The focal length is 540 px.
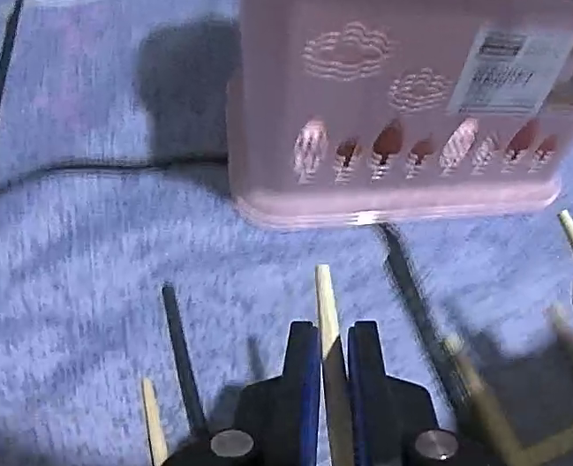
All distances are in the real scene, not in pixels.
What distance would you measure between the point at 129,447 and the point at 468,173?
159mm

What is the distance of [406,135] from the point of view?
183 millimetres

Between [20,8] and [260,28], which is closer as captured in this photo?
[260,28]

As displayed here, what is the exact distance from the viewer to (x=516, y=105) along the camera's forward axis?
0.576 feet

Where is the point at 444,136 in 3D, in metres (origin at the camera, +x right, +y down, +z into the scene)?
(0.056, -0.034, 0.186)

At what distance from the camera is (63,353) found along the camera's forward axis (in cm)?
16.9

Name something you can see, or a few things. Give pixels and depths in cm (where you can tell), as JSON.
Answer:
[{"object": "pink utensil basket", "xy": [414, 39], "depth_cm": 14.8}, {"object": "pale wooden chopstick", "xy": [343, 427]}]

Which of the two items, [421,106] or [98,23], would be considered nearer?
[421,106]

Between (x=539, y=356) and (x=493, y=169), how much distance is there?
0.08 meters

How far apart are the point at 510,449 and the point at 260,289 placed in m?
0.10

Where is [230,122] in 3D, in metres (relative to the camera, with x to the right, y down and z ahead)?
(-0.024, -0.047, 0.231)

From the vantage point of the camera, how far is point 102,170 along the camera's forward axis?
0.21 meters

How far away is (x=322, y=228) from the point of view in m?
0.21

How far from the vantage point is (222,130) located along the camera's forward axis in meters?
0.23

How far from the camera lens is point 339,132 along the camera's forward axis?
7.04 inches

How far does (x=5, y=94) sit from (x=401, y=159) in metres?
0.19

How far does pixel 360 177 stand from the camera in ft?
0.65

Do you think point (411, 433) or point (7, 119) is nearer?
point (411, 433)
